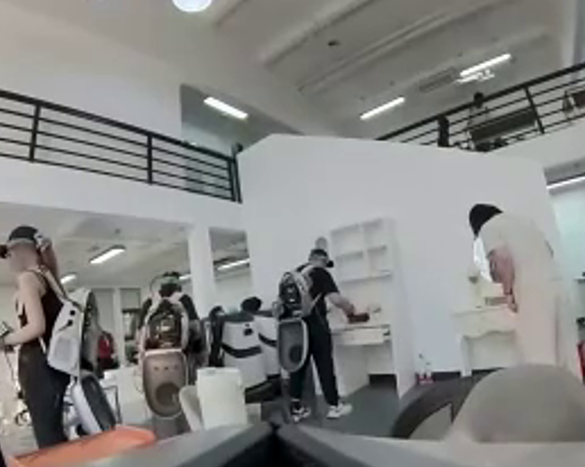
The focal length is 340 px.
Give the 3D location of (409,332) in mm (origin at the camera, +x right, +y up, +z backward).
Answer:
(1288, -1072, -3550)

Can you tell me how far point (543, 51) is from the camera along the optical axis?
6298 millimetres

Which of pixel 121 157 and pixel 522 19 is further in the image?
pixel 522 19

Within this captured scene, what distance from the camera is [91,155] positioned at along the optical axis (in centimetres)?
374.4

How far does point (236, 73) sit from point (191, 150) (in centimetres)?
228.1

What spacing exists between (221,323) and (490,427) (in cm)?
301.6

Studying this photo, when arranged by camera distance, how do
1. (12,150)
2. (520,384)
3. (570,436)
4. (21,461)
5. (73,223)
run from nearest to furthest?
(21,461), (570,436), (520,384), (12,150), (73,223)

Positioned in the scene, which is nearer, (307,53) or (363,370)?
(363,370)

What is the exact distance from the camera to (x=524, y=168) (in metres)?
3.101

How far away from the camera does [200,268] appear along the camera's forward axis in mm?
4461

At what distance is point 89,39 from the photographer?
13.042ft

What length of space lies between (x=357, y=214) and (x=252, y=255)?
71.84 inches

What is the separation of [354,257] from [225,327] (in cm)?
166.7

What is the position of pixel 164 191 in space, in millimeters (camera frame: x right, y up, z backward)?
(-1680, 565, -4309)

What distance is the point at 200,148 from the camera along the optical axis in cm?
506.8

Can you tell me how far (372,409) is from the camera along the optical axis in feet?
9.474

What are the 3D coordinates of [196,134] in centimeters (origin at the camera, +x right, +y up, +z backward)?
(-173.6, 180.7, -596.8)

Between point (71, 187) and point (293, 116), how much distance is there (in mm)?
5197

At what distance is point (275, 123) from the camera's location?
7.040 m

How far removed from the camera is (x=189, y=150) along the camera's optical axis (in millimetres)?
5006

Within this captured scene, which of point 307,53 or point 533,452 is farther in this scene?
point 307,53

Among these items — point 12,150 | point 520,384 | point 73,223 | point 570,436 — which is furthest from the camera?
point 73,223

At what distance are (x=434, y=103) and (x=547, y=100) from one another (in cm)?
373.1
